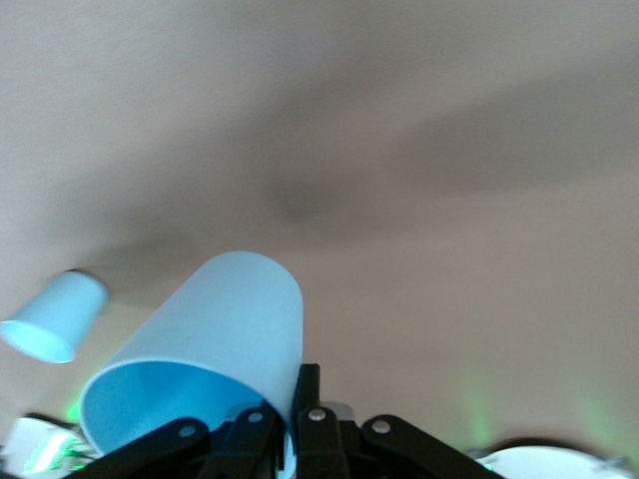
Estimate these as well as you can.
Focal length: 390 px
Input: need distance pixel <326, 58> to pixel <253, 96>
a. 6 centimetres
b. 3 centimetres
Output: a
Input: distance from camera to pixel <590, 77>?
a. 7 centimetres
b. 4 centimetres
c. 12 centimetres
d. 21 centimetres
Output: d
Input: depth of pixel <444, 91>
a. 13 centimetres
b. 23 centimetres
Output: b
